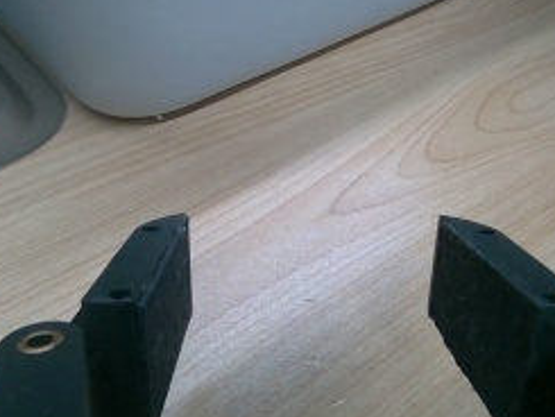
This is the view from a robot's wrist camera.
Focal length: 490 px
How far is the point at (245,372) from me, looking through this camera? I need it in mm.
About 120 mm
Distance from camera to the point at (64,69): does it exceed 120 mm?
Yes
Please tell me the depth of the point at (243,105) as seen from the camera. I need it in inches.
About 7 in
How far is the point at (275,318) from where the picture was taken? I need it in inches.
About 5 in
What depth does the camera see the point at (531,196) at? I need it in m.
About 0.17 m
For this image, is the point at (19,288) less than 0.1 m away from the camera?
No
